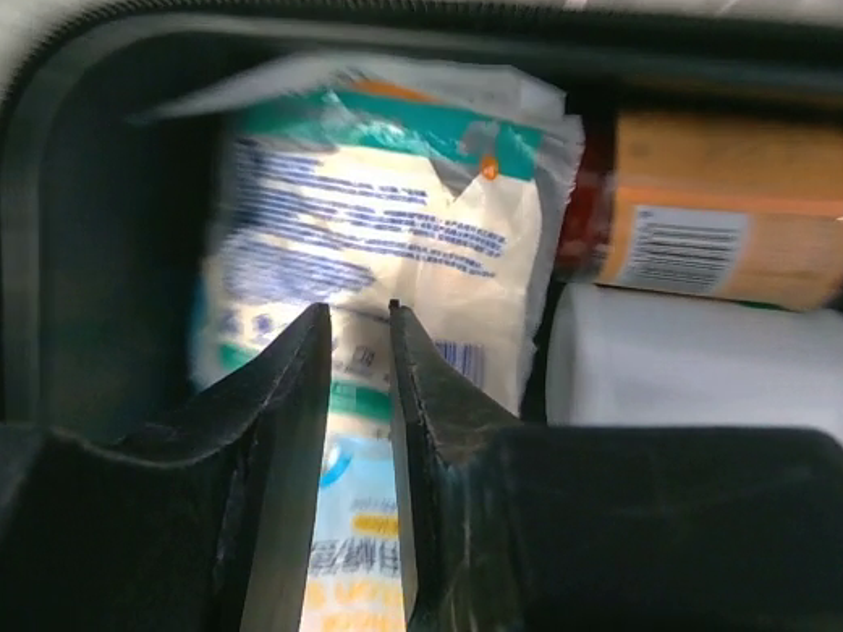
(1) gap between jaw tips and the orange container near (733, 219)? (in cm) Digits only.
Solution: 8.4
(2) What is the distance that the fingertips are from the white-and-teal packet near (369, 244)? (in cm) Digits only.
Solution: 1.9
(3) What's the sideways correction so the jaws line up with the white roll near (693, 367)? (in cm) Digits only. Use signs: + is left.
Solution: -7.4
